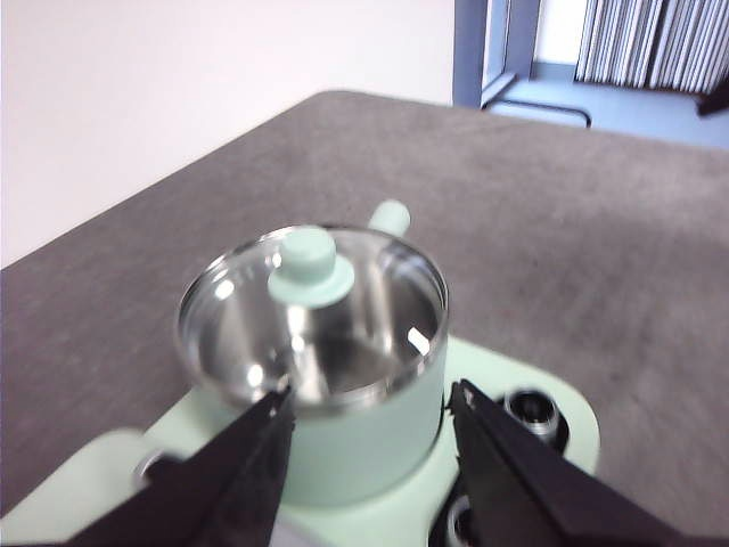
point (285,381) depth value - 29.2 centimetres
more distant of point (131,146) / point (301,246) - Point (131,146)
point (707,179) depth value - 68.6 centimetres
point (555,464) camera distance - 8.3 centimetres
